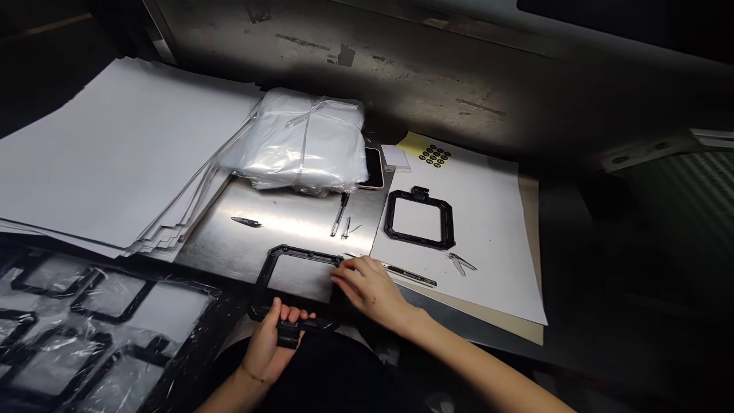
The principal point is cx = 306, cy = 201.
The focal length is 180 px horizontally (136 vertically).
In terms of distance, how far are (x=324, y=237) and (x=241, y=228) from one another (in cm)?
15.3

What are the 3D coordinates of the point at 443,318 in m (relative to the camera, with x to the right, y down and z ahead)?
(0.228, 0.257, 0.301)

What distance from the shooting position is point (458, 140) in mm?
479

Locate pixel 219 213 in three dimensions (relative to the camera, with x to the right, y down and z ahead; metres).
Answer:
(-0.164, 0.028, 0.339)

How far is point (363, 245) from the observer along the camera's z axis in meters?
0.339

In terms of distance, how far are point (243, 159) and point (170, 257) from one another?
24.9 cm

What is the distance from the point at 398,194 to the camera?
0.391 metres

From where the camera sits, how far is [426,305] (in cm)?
30.8

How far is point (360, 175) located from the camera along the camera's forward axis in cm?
34.4

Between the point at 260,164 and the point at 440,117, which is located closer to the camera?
the point at 260,164

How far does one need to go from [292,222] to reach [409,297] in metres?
0.266

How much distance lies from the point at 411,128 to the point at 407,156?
4.63 inches

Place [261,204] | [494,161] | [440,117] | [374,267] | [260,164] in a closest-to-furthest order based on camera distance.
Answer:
[374,267] < [260,164] < [261,204] < [440,117] < [494,161]

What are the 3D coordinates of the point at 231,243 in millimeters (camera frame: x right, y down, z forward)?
(-132, 94, 315)

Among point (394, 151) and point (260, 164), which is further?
point (394, 151)

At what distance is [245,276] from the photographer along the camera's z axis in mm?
295

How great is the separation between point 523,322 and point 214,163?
658 mm

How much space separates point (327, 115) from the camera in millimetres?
364

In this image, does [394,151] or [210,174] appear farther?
[394,151]

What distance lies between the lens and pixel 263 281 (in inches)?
11.23

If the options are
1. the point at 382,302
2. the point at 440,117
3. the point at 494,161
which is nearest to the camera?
the point at 382,302

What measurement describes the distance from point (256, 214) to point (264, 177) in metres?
0.096

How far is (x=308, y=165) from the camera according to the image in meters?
0.321
